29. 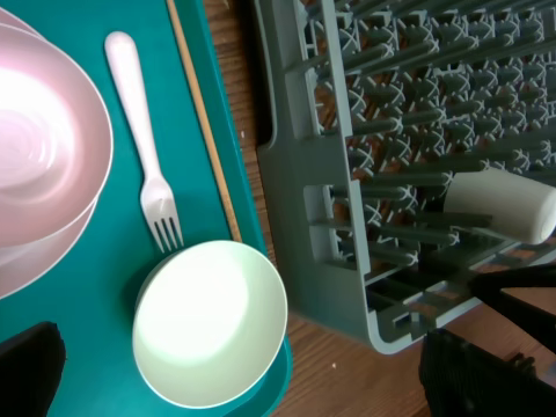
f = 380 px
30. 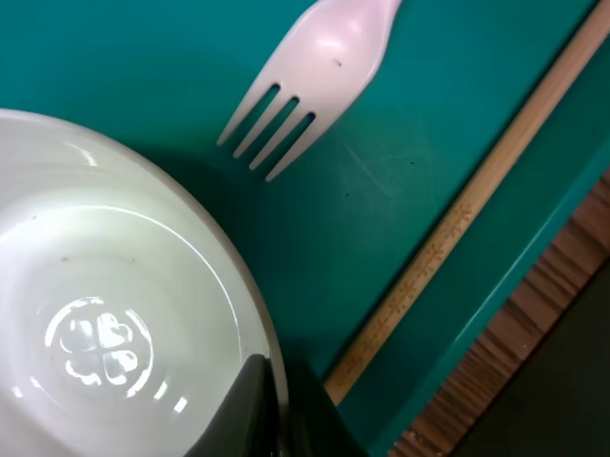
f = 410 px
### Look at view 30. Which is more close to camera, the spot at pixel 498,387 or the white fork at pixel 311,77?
white fork at pixel 311,77

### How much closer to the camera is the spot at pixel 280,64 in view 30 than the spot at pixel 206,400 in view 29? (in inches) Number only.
6

